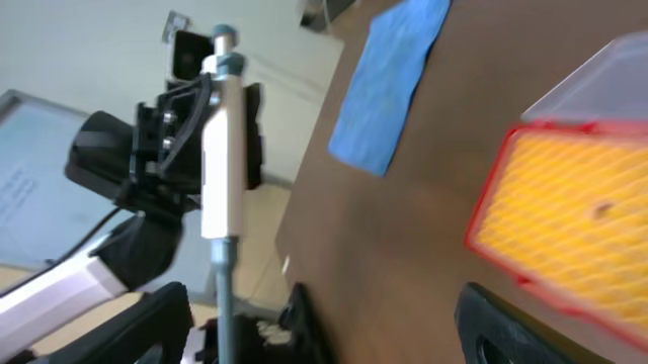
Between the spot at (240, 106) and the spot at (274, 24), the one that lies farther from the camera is the spot at (274, 24).
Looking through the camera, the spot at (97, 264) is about 0.32 m away.
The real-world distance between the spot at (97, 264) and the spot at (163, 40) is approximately 1.51 m.
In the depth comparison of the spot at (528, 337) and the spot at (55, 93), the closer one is the spot at (528, 337).
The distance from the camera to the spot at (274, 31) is 1.66 m.
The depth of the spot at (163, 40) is 1.53 m.
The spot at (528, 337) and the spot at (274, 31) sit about 1.80 m from each other.
